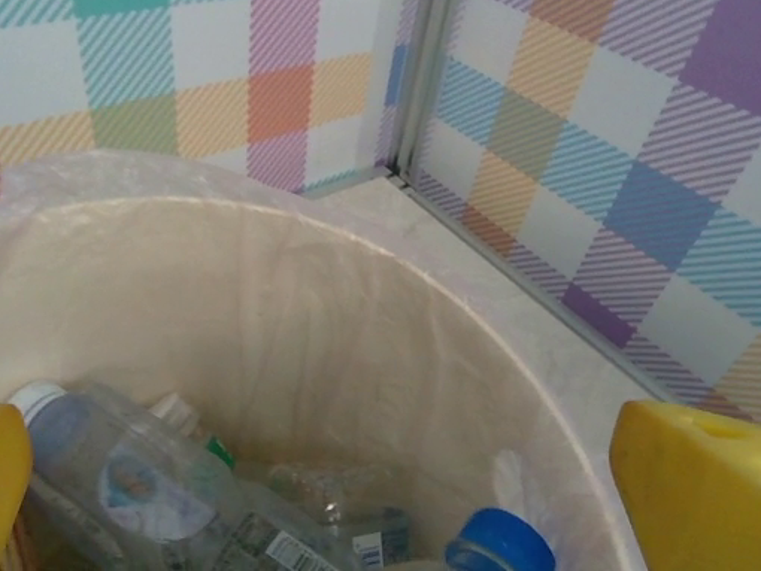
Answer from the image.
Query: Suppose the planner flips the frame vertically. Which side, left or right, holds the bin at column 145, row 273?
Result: Left
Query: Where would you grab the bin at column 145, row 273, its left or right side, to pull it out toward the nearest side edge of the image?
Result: Left
